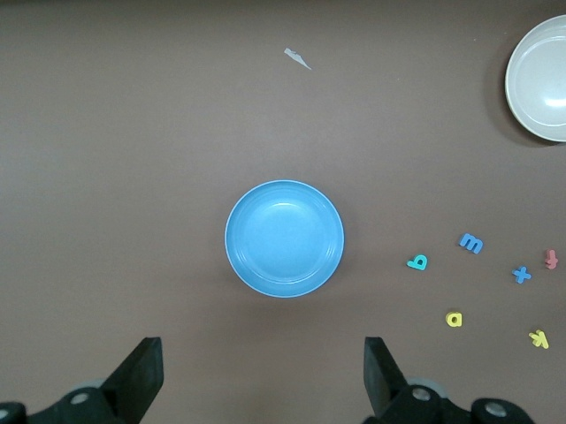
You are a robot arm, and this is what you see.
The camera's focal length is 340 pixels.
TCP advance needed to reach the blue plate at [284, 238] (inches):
16.7
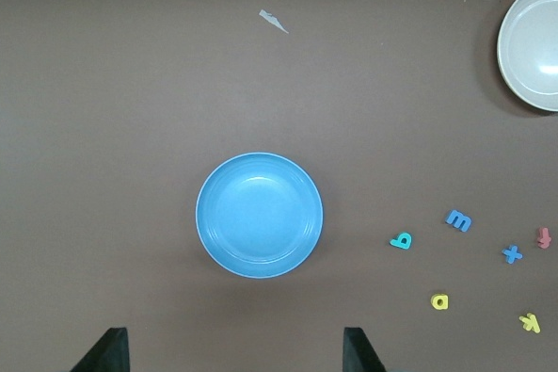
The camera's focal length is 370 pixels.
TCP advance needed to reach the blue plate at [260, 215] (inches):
16.7
